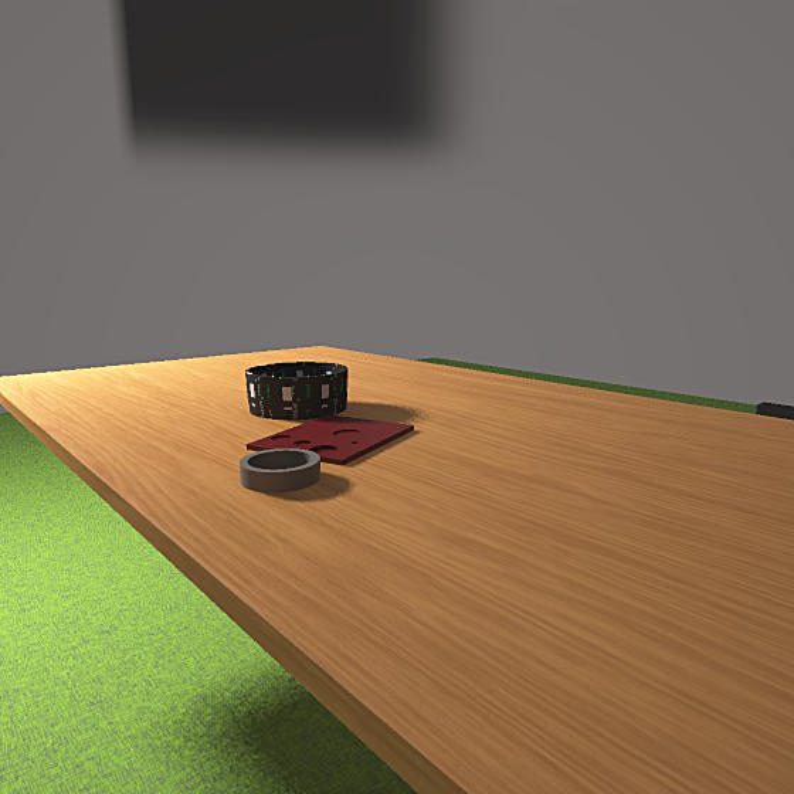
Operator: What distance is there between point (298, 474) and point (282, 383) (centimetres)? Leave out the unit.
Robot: 34.3
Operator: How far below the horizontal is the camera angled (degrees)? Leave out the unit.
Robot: 12
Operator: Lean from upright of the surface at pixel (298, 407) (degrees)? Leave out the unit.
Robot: 5
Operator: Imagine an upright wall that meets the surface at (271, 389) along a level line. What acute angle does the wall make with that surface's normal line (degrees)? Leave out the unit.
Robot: 88
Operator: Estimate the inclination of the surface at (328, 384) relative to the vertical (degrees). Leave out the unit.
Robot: 2
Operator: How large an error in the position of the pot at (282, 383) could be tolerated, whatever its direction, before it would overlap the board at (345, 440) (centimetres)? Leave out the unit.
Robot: 1.6
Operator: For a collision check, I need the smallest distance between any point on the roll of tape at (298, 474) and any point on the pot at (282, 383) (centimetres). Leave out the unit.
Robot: 24.9
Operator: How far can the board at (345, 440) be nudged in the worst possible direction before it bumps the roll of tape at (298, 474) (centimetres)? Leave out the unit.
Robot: 3.0
